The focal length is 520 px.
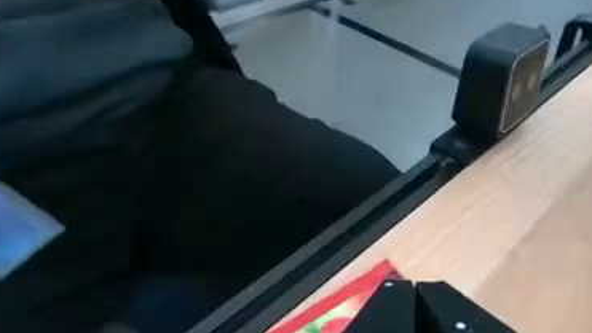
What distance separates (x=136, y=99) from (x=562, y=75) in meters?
0.420

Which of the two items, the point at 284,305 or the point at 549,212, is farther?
the point at 549,212

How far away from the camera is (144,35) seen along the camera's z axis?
0.600 meters

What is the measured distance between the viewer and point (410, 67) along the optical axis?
1.974m

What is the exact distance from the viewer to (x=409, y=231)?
221 mm

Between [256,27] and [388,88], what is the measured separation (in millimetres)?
657

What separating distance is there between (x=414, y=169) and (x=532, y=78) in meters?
0.079

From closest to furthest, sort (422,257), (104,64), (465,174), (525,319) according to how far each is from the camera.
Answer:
(525,319) < (422,257) < (465,174) < (104,64)

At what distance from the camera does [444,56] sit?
207.0 cm

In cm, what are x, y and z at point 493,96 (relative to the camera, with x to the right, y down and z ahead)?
(9.8, -3.5, 25.3)

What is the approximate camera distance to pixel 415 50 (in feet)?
6.859

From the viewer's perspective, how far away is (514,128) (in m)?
0.282

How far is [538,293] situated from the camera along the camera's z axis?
0.636 ft

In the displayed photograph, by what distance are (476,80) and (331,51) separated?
1.838 m

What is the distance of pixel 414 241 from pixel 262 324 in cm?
7.4

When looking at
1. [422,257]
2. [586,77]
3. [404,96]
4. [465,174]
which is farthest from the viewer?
[404,96]

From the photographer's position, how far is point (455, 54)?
208.1 centimetres

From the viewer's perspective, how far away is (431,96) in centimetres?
181.2

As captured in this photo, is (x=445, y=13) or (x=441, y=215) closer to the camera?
(x=441, y=215)

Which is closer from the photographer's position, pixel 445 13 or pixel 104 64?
pixel 104 64

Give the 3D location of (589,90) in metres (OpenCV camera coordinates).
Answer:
(0.188, -0.050, 0.318)

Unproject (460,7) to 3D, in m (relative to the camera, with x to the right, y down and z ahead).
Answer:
(0.781, -0.756, 2.458)

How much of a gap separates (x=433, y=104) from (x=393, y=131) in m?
0.230
